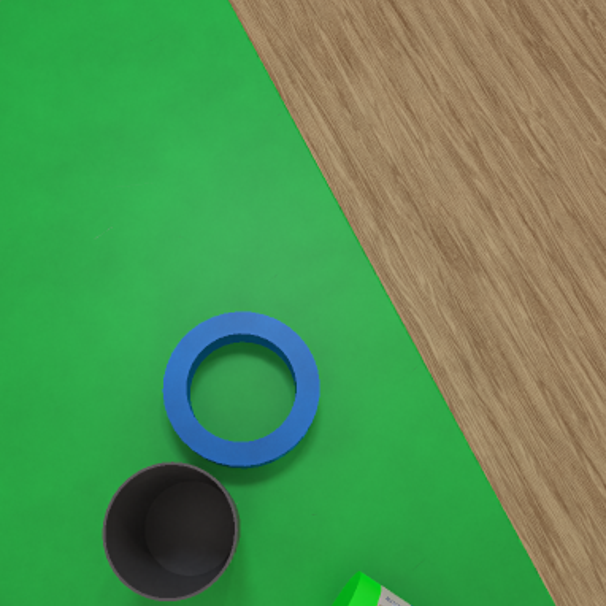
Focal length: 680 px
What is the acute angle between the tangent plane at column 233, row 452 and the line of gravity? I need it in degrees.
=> 90
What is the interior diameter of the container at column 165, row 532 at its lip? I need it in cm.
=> 7.1
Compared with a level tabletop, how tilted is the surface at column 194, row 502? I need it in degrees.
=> 0
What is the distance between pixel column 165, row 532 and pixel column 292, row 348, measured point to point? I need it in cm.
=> 15.4
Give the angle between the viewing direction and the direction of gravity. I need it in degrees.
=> 18
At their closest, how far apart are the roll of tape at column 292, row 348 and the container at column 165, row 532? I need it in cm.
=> 1.2
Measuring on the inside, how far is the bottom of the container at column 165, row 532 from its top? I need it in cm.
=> 9.9
